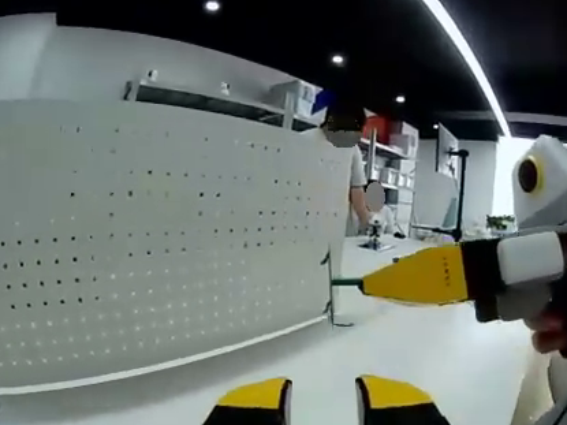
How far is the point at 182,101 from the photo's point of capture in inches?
94.82

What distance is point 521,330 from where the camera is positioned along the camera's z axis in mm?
473

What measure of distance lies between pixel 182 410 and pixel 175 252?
0.688 feet

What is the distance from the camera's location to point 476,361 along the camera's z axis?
380 mm

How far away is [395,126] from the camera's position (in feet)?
15.850

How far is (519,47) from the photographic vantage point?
6.777 ft

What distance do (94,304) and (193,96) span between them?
231.5 cm

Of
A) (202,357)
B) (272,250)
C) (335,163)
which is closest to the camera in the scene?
(202,357)

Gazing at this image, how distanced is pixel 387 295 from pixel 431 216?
17.131 ft

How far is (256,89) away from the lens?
10.549 ft

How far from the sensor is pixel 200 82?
276.2 centimetres

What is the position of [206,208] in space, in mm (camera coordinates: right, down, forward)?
(-109, -7, 400)

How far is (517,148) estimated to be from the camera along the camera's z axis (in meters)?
4.014

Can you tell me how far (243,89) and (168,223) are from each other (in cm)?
311.1

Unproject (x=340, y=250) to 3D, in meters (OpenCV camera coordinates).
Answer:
(0.122, 0.081, 0.604)

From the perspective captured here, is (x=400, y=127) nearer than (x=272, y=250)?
No

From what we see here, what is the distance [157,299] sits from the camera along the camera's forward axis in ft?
1.185

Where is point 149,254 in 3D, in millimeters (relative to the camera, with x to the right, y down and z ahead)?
(-179, 51, 352)

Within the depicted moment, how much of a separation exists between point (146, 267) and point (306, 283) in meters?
0.308

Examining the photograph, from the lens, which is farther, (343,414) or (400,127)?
(400,127)

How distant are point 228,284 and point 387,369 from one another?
28.8 cm

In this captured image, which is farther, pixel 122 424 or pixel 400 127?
pixel 400 127

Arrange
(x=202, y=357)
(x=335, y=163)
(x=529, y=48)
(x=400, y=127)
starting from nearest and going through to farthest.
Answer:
(x=202, y=357) → (x=335, y=163) → (x=529, y=48) → (x=400, y=127)
